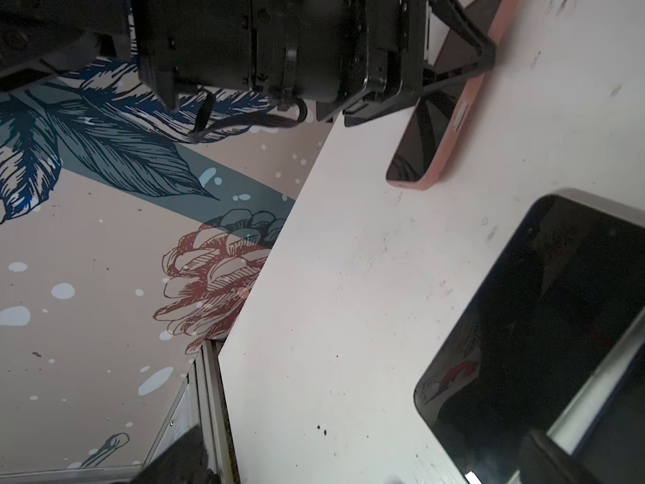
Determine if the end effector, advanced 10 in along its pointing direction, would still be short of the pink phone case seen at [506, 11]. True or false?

false

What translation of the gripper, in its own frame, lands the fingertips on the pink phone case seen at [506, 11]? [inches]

In the end effector's own frame, reaching the pink phone case seen at [506, 11] takes a move of 4.1 in to the right, 5.3 in up and 8.5 in forward.

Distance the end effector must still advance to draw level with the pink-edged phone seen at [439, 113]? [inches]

Estimated 8.4 in.

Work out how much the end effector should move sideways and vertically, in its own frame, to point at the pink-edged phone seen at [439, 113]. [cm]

The in-plane displacement from the gripper axis to the pink-edged phone seen at [439, 113] amounts to 6.3 cm to the right and 7.1 cm up.

